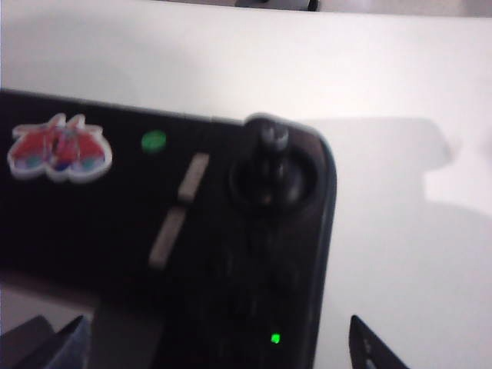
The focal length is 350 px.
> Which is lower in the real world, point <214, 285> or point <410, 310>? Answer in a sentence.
It's point <410, 310>.
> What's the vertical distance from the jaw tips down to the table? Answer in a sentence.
The tips are 3.4 centimeters up.
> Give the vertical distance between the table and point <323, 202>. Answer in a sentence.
Its height is 3.8 centimeters.
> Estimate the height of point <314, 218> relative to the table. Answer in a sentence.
Its height is 3.9 centimeters.
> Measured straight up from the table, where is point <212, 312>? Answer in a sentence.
It's 4.0 centimeters up.
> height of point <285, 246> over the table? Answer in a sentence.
It's 4.0 centimeters up.
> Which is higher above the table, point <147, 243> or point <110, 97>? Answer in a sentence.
Point <147, 243> is higher.
